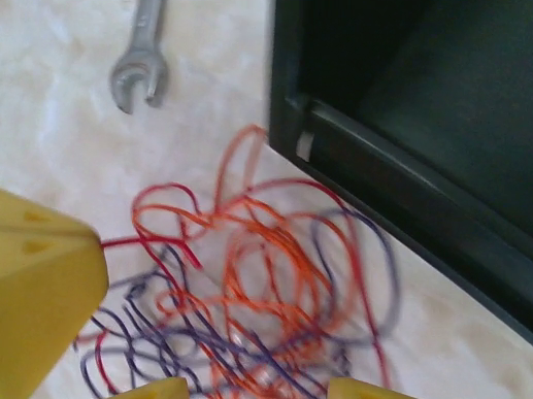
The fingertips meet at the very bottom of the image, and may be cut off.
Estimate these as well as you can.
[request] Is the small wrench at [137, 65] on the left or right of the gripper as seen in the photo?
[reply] left
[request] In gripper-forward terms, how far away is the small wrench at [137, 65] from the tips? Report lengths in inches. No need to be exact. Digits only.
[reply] 6
